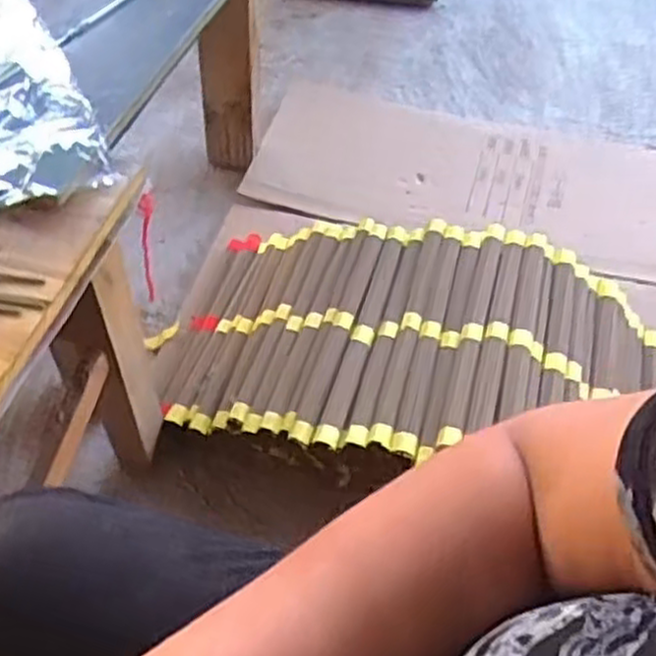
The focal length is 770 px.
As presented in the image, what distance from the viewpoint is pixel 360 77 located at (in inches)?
55.79

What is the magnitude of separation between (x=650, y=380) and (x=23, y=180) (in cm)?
75.0

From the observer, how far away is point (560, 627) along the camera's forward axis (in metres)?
0.26

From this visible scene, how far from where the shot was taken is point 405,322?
0.84 metres

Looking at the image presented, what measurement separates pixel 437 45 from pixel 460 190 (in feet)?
1.39

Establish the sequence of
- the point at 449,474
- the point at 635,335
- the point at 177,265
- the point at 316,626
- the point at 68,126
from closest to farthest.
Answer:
the point at 316,626, the point at 449,474, the point at 68,126, the point at 635,335, the point at 177,265

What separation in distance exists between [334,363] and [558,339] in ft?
0.91

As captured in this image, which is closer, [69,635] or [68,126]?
[69,635]

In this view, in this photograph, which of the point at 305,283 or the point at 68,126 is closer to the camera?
the point at 68,126

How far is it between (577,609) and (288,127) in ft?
3.39

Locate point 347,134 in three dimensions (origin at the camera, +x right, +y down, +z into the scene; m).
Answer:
(0.026, -0.312, 1.247)

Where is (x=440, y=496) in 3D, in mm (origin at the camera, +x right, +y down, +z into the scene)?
(42, 66, 317)

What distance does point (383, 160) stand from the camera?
48.16 inches

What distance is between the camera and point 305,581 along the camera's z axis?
0.950 ft

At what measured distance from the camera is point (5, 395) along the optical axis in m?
0.47

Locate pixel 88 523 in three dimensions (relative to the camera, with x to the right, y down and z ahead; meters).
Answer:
(-0.132, 0.107, 0.410)

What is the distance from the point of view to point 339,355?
0.84m

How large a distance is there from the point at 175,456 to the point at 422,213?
52.9 centimetres

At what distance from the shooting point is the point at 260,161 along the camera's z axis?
1.14 m

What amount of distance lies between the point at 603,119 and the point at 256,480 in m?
0.84

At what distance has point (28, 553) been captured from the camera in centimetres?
38.0

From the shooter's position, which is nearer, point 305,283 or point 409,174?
point 305,283

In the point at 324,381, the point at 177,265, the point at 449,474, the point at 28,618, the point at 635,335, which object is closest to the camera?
the point at 449,474
